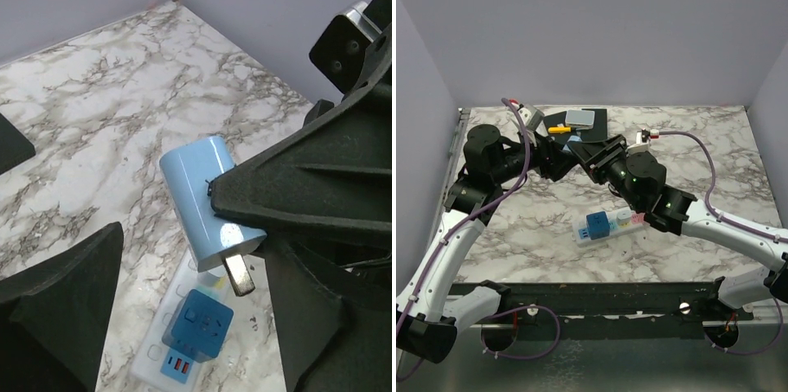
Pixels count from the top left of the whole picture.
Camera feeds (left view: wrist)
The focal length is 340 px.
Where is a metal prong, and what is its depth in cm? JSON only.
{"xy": [240, 275], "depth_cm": 12.5}
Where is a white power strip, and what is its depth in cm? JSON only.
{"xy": [156, 357], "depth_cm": 40.6}
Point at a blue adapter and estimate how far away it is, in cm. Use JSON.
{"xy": [198, 323], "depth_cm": 38.4}
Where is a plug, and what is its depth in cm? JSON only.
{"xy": [201, 202], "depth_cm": 12.0}
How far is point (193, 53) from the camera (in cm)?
78.8
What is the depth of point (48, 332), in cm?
8.0
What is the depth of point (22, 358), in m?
0.068
